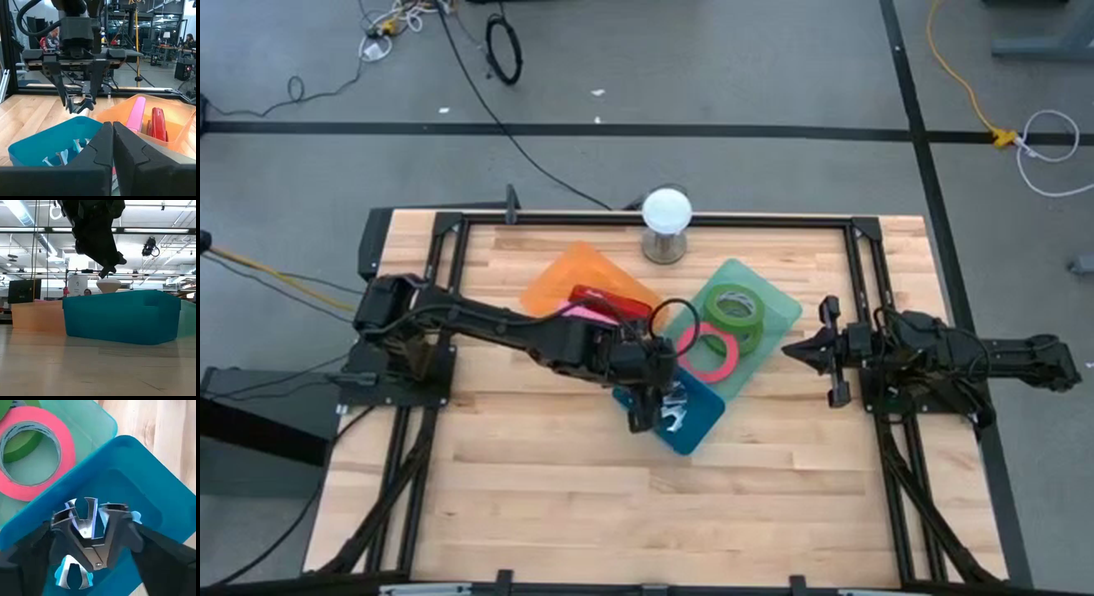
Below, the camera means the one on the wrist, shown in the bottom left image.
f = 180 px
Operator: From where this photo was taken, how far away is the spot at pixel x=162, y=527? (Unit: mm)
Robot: Close to 238 mm.
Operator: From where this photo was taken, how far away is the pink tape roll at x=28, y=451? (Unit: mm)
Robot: Close to 245 mm.
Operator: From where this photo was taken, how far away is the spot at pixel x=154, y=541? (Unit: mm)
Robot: Close to 81 mm.
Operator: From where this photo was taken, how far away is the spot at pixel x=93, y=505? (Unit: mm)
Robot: Close to 217 mm.
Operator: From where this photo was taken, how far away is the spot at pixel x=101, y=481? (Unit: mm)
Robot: Close to 251 mm.
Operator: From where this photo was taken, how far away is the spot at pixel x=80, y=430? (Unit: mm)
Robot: Close to 267 mm.
